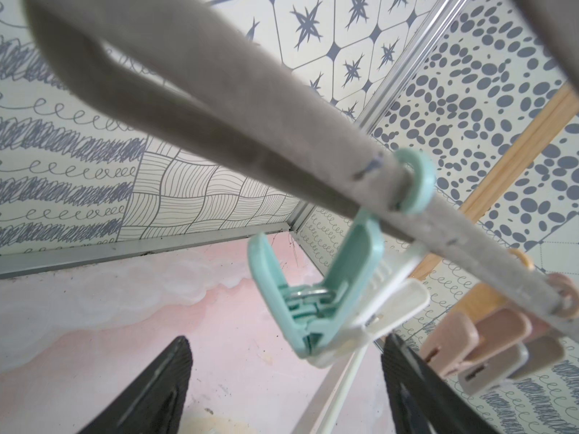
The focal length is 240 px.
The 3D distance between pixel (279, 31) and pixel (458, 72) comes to 34.6 centimetres.
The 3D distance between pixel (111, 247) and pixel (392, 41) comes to 52.6 centimetres.
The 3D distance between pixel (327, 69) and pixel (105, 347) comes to 41.6 centimetres.
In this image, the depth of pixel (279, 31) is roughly 27.0 centimetres.
